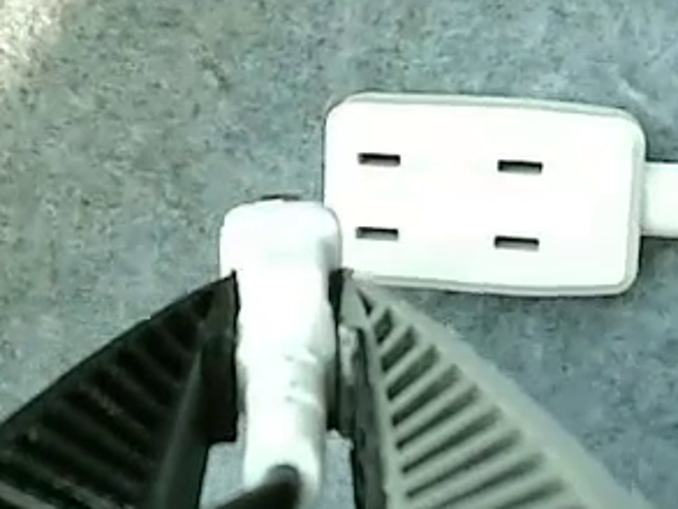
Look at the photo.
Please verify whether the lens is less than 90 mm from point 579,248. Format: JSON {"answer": false}
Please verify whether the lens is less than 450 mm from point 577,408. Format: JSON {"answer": true}
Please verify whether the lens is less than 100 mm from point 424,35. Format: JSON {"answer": false}
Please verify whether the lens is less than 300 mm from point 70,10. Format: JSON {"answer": true}
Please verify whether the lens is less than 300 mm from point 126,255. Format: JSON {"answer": true}
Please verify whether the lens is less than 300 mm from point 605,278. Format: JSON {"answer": true}
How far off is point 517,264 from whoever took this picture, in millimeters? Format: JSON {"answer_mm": 181}
